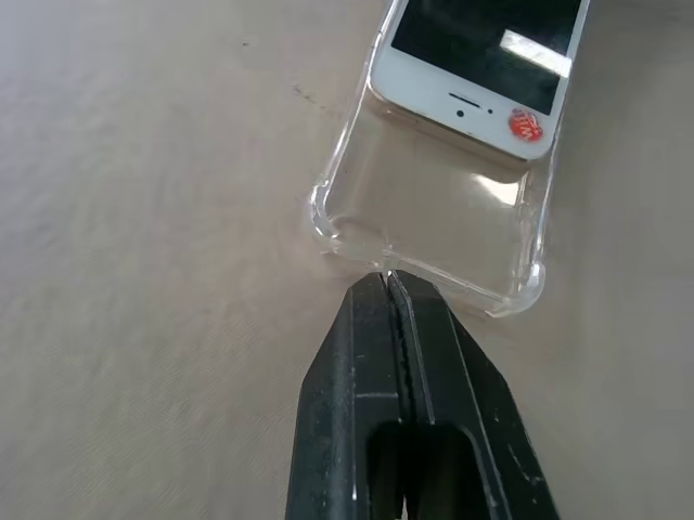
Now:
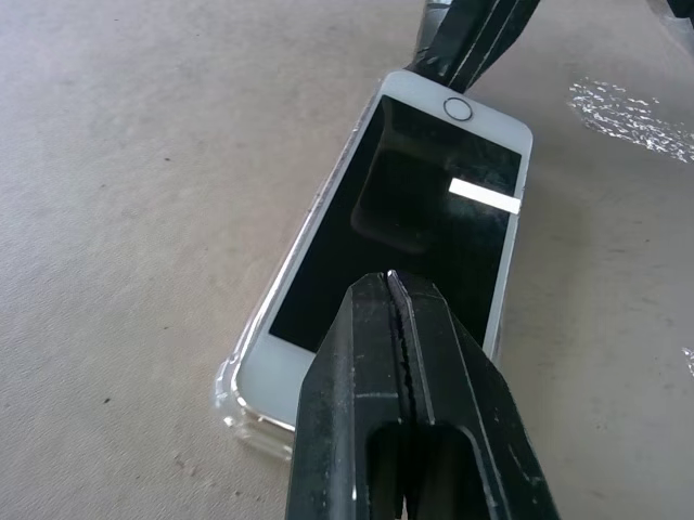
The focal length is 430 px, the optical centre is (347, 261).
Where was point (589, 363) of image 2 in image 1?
[619, 96]
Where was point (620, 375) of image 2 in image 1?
[645, 109]
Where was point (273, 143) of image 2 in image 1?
out of view
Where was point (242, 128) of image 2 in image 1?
out of view
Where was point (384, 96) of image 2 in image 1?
out of view
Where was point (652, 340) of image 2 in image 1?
[681, 91]
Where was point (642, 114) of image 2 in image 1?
out of view
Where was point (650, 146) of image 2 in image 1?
out of view
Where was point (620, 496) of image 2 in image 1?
[625, 180]
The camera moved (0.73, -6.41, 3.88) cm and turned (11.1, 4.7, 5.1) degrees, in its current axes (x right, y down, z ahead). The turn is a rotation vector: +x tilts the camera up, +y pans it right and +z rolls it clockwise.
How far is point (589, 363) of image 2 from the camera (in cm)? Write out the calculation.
Same point in image 1: (619, 96)
Lens distortion: small
Corrected for the turn = (619, 96) rotated by (-11.1, -4.7, -5.1) degrees = (548, 172)
Disparity in y = 172 − 363 = -191 px
Pixels from centre = 172 − 261 = -89 px
Depth = (focal length × move down − pixels from centre × move ahead) / disparity = (430 × (-6.41) − (-89) × 3.88) / (-191) = (-2756.3 − (-345.32)) / (-191) = -2410.98 / (-191) = 12.6 cm
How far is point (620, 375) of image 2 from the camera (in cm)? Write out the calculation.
Same point in image 1: (645, 109)
Lens distortion: small
Corrected for the turn = (645, 109) rotated by (-11.1, -4.7, -5.1) degrees = (573, 181)
Disparity in y = 181 − 375 = -194 px
Pixels from centre = 181 − 261 = -80 px
Depth = (focal length × move down − pixels from centre × move ahead) / disparity = (430 × (-6.41) − (-80) × 3.88) / (-194) = (-2756.3 − (-310.4)) / (-194) = -2445.9 / (-194) = 12.6 cm
